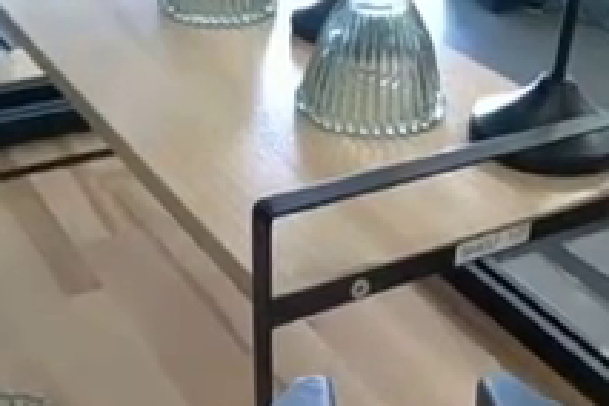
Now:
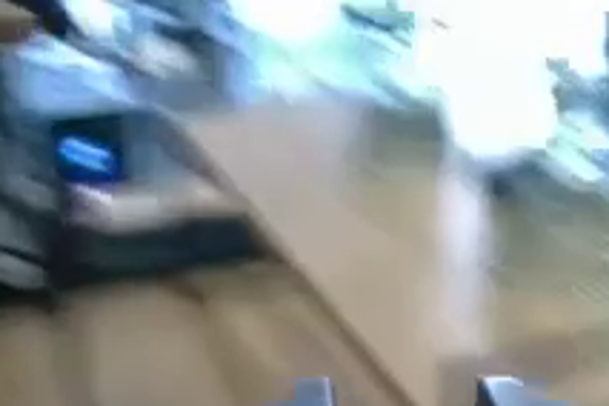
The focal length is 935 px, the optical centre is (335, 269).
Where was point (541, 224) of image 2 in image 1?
[355, 70]
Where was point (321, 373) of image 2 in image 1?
[144, 242]
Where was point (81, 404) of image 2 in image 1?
out of view
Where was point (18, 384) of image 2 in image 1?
out of view
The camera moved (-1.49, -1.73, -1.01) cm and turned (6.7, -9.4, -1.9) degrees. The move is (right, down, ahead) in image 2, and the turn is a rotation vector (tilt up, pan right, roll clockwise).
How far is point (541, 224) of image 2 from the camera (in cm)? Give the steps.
Same point in image 1: (355, 70)
Lens distortion: small
Corrected for the turn = (355, 70) rotated by (-6.7, 9.4, 1.9) degrees = (514, 183)
Shift in y = 183 - 224 = -41 px
Pixels from centre = 183 - 269 = -86 px
Depth = (focal length × move down - pixels from centre × move ahead) / shift = (935 × (-1.73) - (-86) × (-1.01)) / (-41) = (-1617.55 - 86.86) / (-41) = -1704.41 / (-41) = 41.6 cm
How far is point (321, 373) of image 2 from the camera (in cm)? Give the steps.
Same point in image 1: (144, 242)
Lens distortion: small
Corrected for the turn = (144, 242) rotated by (-6.7, 9.4, 1.9) degrees = (299, 348)
Shift in y = 348 - 373 = -25 px
Pixels from centre = 348 - 269 = 79 px
Depth = (focal length × move down - pixels from centre × move ahead) / shift = (935 × (-1.73) - 79 × (-1.01)) / (-25) = (-1617.55 - (-79.79)) / (-25) = -1537.76 / (-25) = 61.5 cm
